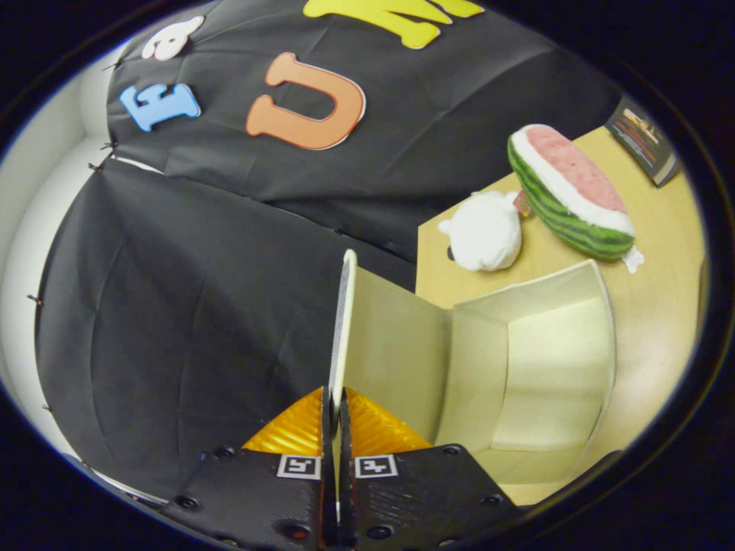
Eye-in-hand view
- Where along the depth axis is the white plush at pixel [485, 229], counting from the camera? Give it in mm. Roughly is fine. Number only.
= 397
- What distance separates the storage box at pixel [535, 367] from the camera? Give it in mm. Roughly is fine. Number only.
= 290
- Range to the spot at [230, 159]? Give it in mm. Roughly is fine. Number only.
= 678
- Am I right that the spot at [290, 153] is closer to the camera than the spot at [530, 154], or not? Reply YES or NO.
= NO
